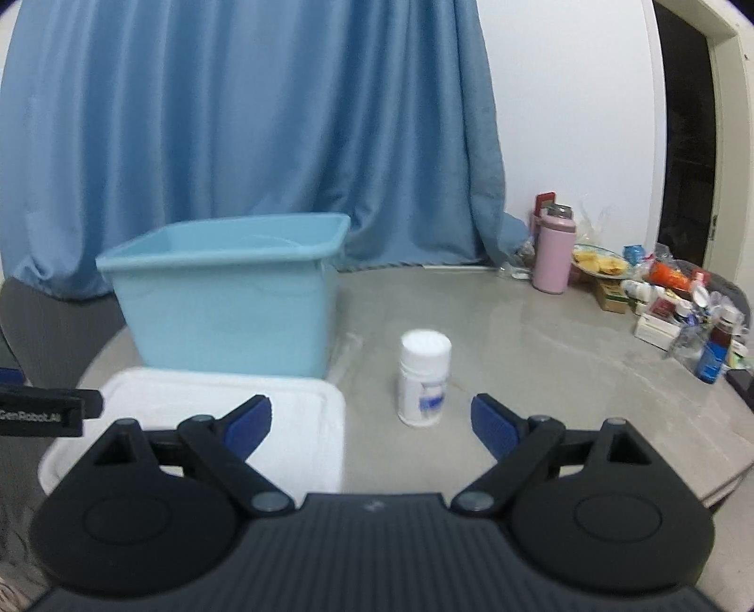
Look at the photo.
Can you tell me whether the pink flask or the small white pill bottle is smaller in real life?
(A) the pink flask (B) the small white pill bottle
B
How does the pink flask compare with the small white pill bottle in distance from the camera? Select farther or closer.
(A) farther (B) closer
A
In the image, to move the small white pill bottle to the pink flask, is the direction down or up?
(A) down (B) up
B
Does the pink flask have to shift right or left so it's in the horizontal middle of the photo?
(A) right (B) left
B
